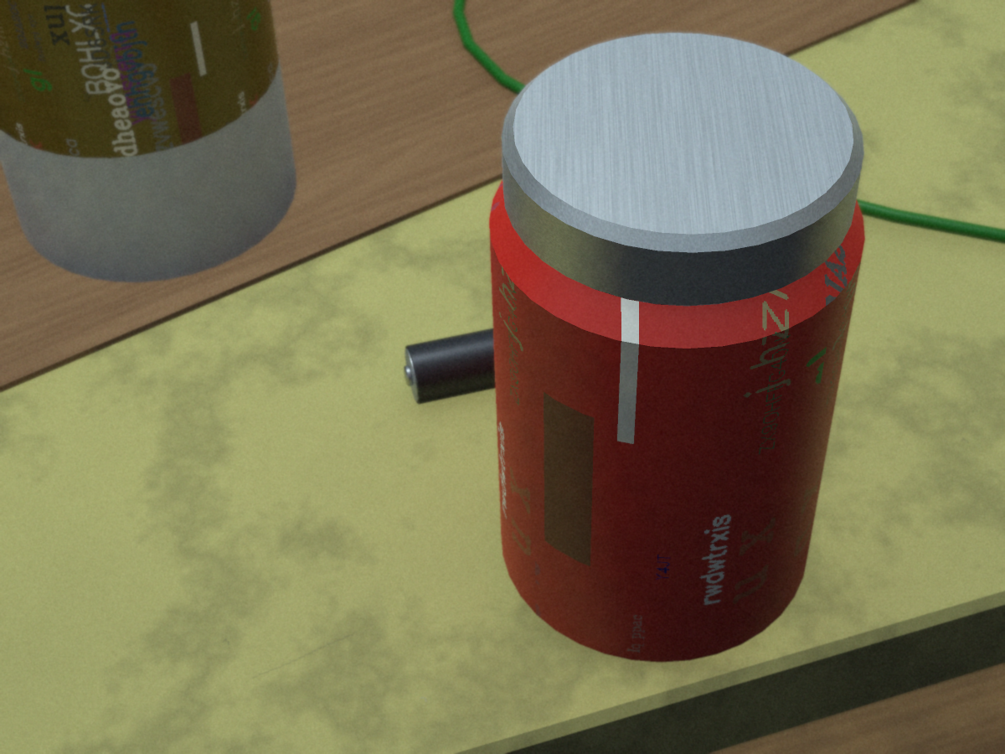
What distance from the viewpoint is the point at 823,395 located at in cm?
27.9

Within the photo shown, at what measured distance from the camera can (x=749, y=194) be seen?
0.815 feet

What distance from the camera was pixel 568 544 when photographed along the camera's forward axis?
298 mm

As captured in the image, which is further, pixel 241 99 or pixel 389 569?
pixel 241 99

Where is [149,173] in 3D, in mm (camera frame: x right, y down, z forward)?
(-86, -50, 383)

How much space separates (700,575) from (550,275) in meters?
0.07

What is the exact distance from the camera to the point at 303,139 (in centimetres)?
44.9

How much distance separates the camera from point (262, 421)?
1.222ft

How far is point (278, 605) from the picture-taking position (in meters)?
0.33

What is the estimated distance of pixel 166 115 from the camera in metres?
0.37

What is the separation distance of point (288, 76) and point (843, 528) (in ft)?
0.74

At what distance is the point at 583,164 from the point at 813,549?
12.5 centimetres

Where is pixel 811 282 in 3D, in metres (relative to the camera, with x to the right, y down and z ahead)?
(0.051, -0.016, 0.258)

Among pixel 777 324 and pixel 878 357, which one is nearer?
pixel 777 324

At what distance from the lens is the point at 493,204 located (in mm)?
279

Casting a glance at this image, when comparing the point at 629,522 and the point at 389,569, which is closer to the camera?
the point at 629,522

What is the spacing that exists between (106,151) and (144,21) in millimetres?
37

